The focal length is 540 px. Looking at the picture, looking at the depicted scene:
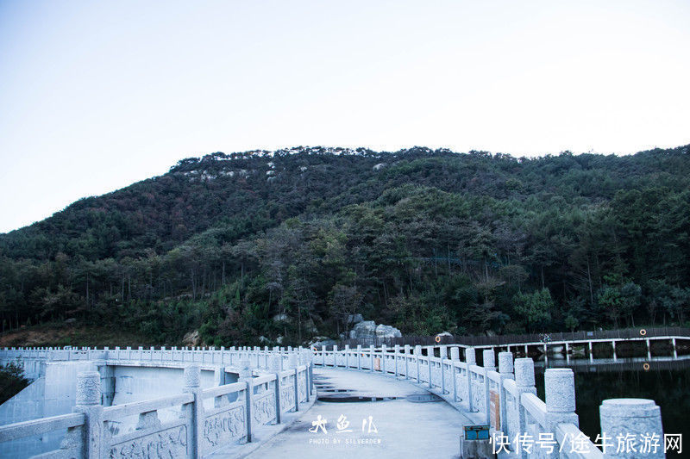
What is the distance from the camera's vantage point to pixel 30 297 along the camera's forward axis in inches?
2211

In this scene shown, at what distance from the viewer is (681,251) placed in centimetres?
4734

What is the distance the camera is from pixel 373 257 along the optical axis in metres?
50.0

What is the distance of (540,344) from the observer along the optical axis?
42.0 m

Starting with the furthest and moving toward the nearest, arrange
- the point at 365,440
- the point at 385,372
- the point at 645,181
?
the point at 645,181 → the point at 385,372 → the point at 365,440

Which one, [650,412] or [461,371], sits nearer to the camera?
[650,412]

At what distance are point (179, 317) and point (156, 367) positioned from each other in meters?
23.2

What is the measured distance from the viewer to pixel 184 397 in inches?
269

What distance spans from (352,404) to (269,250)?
37455 millimetres

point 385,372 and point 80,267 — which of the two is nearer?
point 385,372

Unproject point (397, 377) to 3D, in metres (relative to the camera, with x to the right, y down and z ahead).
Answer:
(2.01, 5.70, 20.66)

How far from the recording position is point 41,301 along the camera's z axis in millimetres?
55969

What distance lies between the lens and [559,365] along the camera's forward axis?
113 ft

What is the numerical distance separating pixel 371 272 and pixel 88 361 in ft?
81.8

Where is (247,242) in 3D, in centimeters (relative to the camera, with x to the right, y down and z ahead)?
(-1154, 154, 6391)

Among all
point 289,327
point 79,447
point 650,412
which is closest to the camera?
point 650,412

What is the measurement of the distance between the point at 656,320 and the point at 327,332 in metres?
29.1

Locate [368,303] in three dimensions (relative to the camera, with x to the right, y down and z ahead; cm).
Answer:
(215, 674, 4881)

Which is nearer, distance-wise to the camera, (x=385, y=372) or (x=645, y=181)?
(x=385, y=372)

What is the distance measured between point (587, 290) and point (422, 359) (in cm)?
3781

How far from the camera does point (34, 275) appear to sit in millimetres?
58250

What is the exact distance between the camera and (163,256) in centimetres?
6819

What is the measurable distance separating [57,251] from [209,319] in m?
31.4
